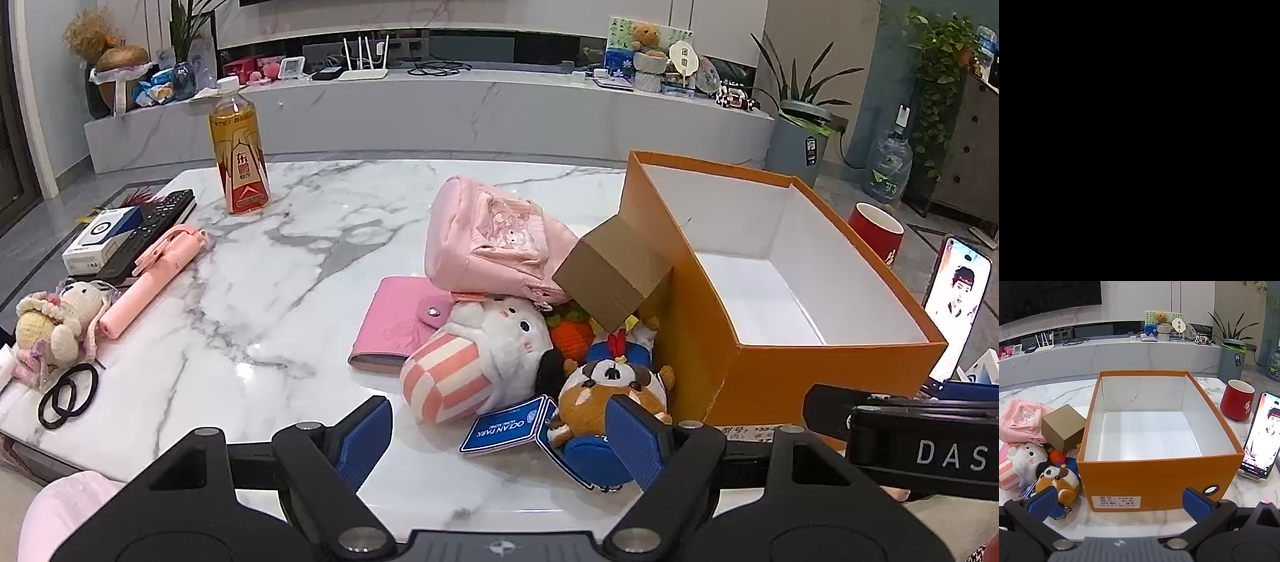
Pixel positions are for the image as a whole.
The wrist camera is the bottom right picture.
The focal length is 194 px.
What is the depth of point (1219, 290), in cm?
137.4
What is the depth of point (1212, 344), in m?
1.69
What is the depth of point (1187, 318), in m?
1.67
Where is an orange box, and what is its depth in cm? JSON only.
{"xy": [1158, 477], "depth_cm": 23.6}
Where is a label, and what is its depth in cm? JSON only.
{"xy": [1116, 502], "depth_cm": 27.1}
